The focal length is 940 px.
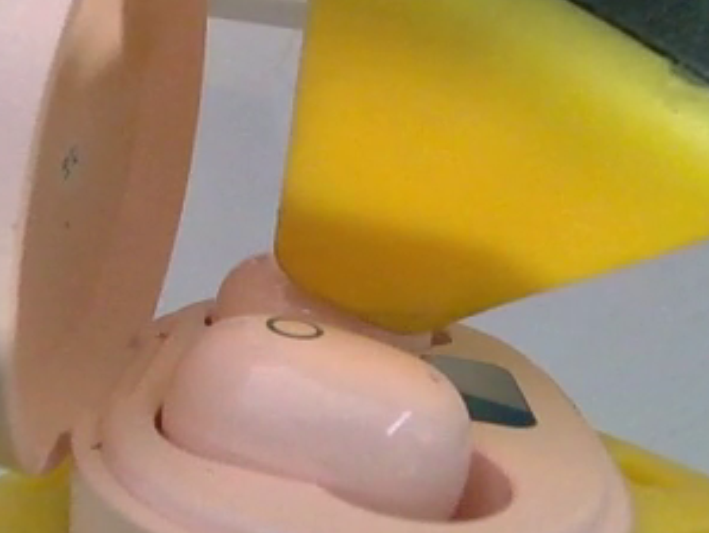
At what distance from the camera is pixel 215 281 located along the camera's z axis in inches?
19.87

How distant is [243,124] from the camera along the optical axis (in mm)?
623

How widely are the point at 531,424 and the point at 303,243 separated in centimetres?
2.2

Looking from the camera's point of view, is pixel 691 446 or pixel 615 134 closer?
pixel 615 134

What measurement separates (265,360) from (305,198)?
0.038ft

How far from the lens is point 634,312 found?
1.511 feet

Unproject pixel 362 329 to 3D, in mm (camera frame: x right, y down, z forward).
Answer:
(1, 5, 76)

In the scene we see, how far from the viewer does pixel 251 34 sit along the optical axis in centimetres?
72.5

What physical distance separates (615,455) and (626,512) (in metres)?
0.016

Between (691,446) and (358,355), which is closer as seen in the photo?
(358,355)

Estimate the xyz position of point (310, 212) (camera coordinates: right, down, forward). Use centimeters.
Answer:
(-0.3, -0.4, 6.7)

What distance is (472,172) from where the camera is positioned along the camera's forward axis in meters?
0.060

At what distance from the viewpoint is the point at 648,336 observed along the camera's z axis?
1.469 feet

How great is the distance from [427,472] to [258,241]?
47.1 cm

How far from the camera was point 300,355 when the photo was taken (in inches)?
2.52

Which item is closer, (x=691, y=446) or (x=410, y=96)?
(x=410, y=96)

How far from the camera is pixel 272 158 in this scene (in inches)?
23.22

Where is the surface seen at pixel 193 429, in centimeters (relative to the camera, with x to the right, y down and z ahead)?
(-1.0, 1.0, 6.2)

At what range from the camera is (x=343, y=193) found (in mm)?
65
